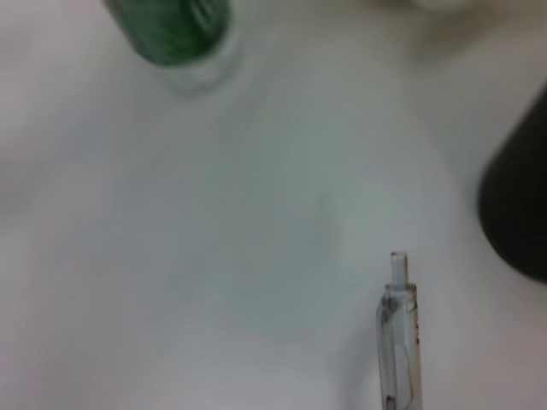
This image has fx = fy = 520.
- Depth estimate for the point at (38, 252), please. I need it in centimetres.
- Depth: 27.8 cm.
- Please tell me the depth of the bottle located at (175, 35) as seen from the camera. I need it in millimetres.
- About 250 mm.
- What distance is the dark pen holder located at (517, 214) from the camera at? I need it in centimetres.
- Roughly 25.6 cm.
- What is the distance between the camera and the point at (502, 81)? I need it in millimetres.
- Its depth is about 279 mm.
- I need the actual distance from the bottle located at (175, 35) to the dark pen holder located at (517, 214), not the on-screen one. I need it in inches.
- They're about 7.4 in apart.
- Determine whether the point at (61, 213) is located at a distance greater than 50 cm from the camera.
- no
